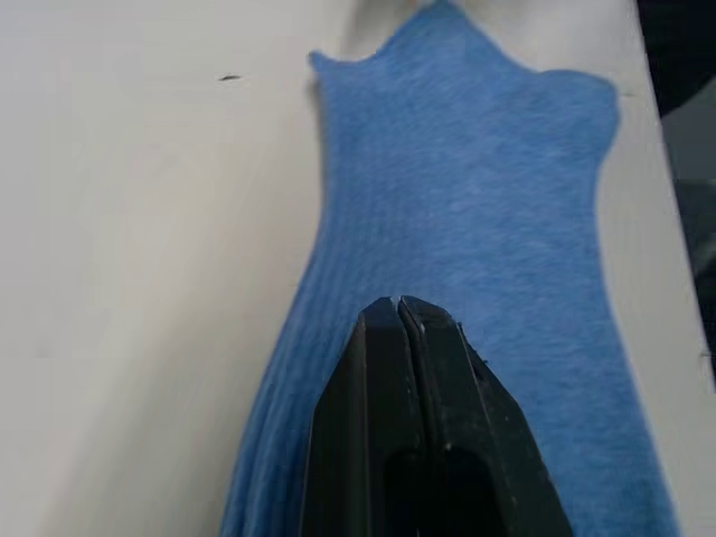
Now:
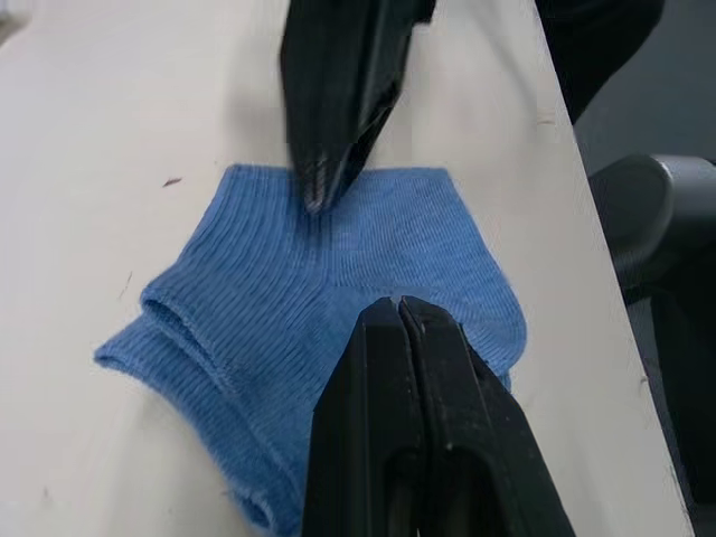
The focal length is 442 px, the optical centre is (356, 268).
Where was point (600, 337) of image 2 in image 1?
[659, 305]
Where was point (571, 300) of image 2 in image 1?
[632, 265]
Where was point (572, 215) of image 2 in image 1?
[641, 187]
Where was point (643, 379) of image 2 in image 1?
[704, 354]
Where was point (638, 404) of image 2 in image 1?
[693, 377]
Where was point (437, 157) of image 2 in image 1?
hidden
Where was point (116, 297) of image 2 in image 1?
[157, 178]
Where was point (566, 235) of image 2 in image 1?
[633, 204]
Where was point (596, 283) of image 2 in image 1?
[661, 254]
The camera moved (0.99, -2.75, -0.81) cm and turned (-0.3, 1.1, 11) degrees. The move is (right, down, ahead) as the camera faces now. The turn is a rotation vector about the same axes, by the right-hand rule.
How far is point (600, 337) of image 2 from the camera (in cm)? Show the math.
Same point in image 1: (659, 305)
Lens distortion: small
With the camera's turn undone = (659, 305) rotated by (0.3, -1.1, -11) degrees = (648, 245)
Parallax in y = 245 - 337 = -92 px
Pixels from centre = 245 - 268 = -23 px
Depth = (focal length * move down - pixels from centre * move ahead) / parallax = (442 * (-2.75) - (-23) * (-0.81)) / (-92) = (-1215.5 - 18.63) / (-92) = -1234.13 / (-92) = 13.4 cm
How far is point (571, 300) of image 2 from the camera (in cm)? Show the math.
Same point in image 1: (632, 265)
Lens distortion: small
With the camera's turn undone = (632, 265) rotated by (0.3, -1.1, -11) degrees = (615, 212)
Parallax in y = 212 - 300 = -88 px
Pixels from centre = 212 - 268 = -56 px
Depth = (focal length * move down - pixels from centre * move ahead) / parallax = (442 * (-2.75) - (-56) * (-0.81)) / (-88) = (-1215.5 - 45.36) / (-88) = -1260.86 / (-88) = 14.3 cm
